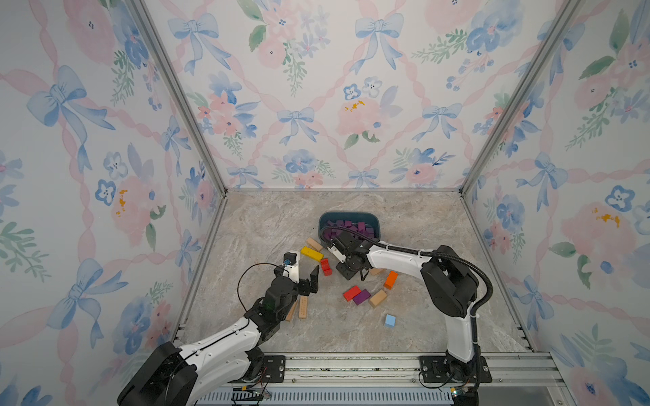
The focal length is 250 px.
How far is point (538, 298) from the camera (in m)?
0.836
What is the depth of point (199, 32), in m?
0.763
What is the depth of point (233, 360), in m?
0.607
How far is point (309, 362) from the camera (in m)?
0.777
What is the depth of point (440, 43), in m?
0.794
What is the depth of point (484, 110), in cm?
95.8
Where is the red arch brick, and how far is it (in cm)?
(327, 271), 94.9 cm
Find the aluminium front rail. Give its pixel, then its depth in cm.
(301, 368), 77.3 cm
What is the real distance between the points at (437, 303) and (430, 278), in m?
0.075
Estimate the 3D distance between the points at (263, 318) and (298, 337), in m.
0.242
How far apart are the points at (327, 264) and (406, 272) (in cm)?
41.9
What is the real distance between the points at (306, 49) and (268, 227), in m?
0.675
